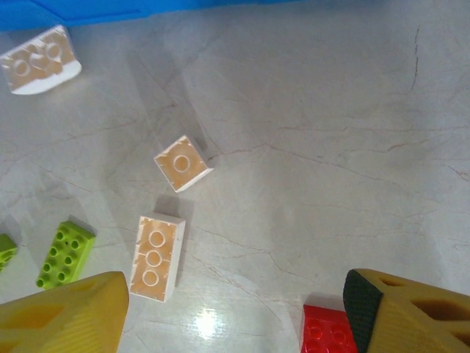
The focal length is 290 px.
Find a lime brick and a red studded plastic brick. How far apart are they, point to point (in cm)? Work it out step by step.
Lime brick: pixel (72, 243), depth ≈ 24.5 cm
Red studded plastic brick: pixel (327, 331), depth ≈ 20.8 cm
Gap across the image ≈ 21.3 cm
Depth gap = 24.5 - 20.8 = 3.7 cm
Total distance = √(gap across the image² + depth gap²) = √(21.3² + 3.7²) = 21.6 cm
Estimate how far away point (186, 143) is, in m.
0.219
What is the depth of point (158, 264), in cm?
22.5
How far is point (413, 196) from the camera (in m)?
0.211
